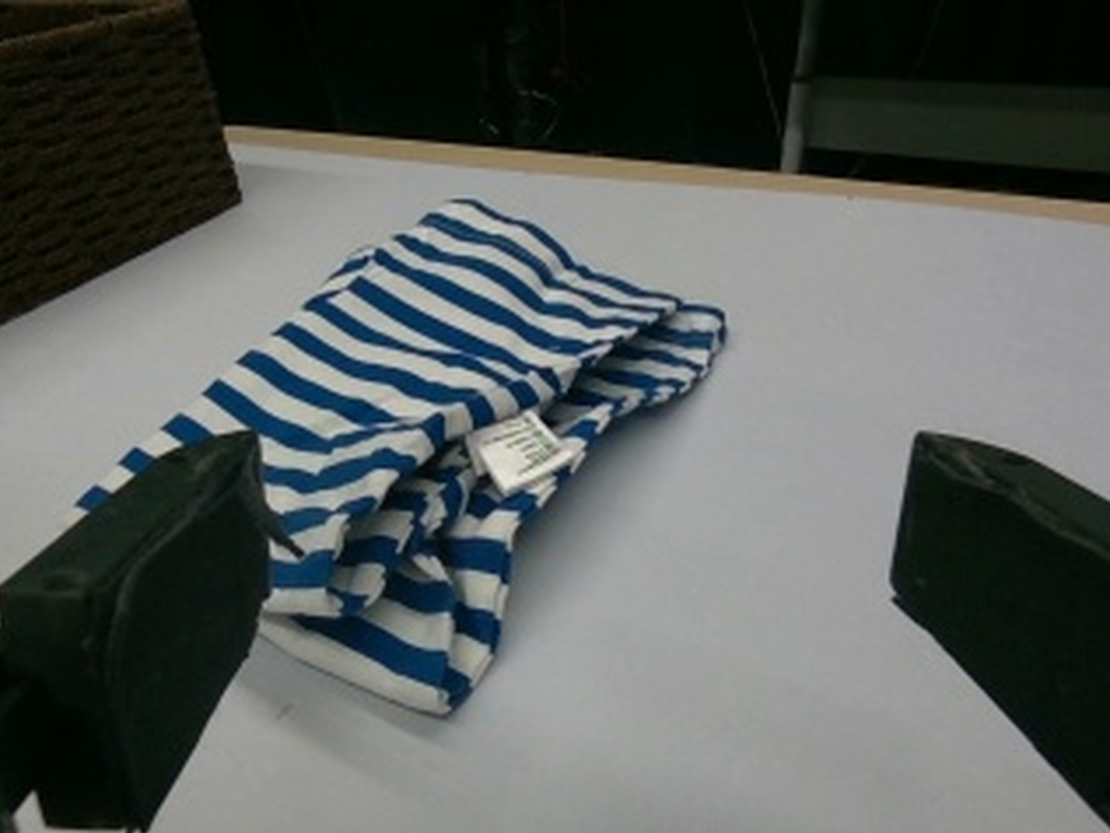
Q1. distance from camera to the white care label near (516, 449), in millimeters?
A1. Close to 226 mm.

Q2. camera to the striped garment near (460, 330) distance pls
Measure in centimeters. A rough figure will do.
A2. The camera is 29 cm from the striped garment near (460, 330).

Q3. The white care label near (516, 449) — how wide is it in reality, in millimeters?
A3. Maybe 26 mm.

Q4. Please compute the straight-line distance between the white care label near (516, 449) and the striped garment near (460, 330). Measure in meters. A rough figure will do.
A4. approx 0.08 m

